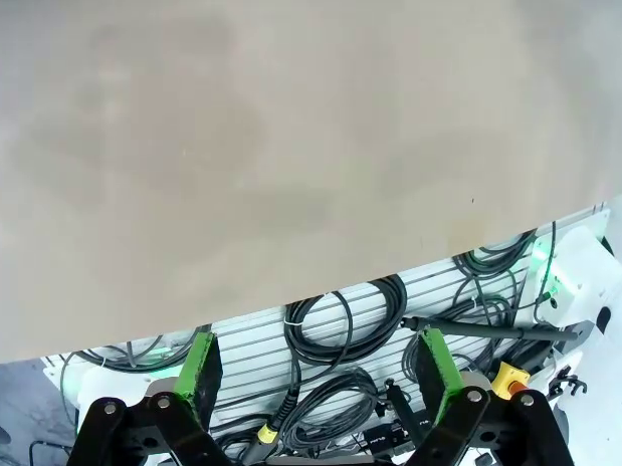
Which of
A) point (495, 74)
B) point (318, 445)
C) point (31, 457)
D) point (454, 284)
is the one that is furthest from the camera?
point (31, 457)

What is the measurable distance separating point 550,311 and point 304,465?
0.690m

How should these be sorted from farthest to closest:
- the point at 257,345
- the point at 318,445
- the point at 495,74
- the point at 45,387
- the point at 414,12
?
1. the point at 45,387
2. the point at 318,445
3. the point at 257,345
4. the point at 495,74
5. the point at 414,12

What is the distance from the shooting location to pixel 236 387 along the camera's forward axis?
536mm

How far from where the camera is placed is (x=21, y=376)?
1329 millimetres

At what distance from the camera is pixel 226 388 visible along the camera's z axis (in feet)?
1.751

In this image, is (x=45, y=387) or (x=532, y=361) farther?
(x=45, y=387)

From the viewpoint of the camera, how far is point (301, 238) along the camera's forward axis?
0.865 ft

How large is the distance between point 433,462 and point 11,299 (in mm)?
323

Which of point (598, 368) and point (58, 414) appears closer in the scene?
point (598, 368)

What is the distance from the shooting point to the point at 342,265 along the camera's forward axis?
0.284 meters

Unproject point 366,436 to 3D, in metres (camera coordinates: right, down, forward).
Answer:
(0.120, 0.435, 0.688)

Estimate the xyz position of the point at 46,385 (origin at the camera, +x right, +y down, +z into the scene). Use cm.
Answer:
(-135.5, 77.4, 138.7)

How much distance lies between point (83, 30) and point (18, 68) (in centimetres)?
5.2

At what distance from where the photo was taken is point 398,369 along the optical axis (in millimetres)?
615

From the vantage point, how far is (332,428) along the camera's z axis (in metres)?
0.642

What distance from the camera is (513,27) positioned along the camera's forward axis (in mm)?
213

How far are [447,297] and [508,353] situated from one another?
300mm

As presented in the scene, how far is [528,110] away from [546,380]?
737 millimetres

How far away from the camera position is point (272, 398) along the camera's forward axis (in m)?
0.559

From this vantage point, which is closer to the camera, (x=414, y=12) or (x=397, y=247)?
(x=414, y=12)

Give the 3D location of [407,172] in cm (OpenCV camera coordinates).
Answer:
(7.0, -4.4, 25.6)

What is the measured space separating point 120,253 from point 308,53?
7.30 inches
